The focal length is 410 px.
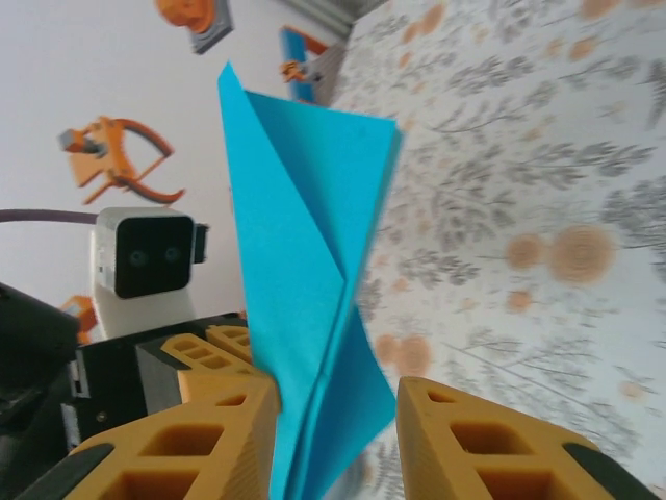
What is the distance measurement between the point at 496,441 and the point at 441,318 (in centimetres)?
30.3

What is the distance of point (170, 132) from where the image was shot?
663 millimetres

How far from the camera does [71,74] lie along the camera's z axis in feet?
1.930

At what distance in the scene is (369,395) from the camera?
6.45 inches

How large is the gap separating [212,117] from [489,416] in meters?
0.705

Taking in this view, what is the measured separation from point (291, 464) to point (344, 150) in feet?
0.397

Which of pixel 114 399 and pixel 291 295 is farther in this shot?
pixel 114 399

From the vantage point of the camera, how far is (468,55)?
42.4 centimetres

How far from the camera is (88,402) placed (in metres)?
0.181

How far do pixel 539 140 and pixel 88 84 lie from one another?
61.4cm

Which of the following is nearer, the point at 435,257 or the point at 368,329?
the point at 435,257

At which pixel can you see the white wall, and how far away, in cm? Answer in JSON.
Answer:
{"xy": [42, 73], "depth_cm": 57.2}

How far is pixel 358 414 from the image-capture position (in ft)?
0.536

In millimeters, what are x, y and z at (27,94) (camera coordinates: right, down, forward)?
(-429, -216, 568)

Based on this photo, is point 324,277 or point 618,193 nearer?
point 324,277

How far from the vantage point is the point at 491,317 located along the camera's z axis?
12.71 inches

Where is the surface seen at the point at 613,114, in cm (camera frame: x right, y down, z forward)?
(19.3, -9.3, 28.0)

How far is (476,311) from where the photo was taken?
336 mm
